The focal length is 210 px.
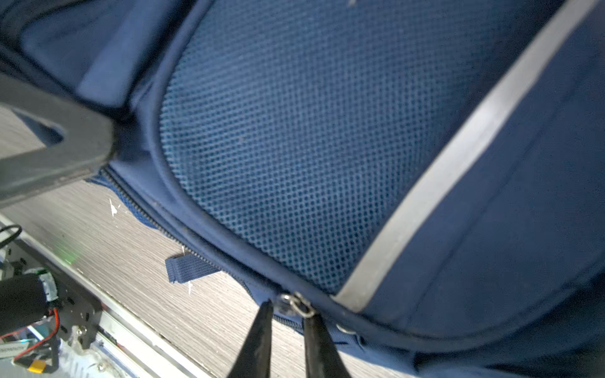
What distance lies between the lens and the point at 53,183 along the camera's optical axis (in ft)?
0.23

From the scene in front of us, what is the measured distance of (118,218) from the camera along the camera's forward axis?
27.1cm

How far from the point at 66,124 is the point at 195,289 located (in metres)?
0.21

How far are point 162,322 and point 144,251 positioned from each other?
0.08m

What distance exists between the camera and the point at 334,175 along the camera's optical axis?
0.07 metres

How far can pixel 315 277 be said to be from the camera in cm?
7.8

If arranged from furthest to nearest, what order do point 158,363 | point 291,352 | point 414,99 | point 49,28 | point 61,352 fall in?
point 61,352
point 158,363
point 291,352
point 49,28
point 414,99

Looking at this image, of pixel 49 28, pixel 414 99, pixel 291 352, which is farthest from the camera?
pixel 291 352

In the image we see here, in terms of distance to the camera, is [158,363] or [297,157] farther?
[158,363]

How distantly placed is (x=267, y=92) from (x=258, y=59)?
0.01 metres

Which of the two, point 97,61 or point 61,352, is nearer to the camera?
point 97,61

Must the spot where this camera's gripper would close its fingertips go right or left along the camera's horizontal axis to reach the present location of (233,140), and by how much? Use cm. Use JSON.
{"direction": "left", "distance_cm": 1.8}

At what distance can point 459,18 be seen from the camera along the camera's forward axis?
0.06 m

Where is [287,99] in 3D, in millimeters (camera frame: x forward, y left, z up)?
(66, 2, 26)

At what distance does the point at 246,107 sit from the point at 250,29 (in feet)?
0.08

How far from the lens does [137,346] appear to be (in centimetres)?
26.6

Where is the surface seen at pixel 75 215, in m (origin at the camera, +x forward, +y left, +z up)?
(0.298, 0.305, -0.034)

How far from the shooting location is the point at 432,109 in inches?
2.38

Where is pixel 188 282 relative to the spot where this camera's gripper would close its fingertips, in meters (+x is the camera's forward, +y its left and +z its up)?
(0.145, 0.116, -0.048)

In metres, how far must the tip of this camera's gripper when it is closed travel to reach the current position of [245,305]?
0.15

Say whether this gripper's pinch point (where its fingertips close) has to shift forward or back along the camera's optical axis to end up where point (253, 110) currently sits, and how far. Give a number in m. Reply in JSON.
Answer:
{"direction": "back", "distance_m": 0.027}

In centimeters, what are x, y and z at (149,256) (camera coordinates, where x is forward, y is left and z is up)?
(25.7, 17.2, -7.6)

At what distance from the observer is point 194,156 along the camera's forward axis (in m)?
0.07

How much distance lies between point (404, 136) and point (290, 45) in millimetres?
43

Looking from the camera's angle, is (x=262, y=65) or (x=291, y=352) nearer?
(x=262, y=65)

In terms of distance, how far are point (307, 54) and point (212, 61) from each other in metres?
0.03

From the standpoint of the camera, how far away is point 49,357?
0.937 feet
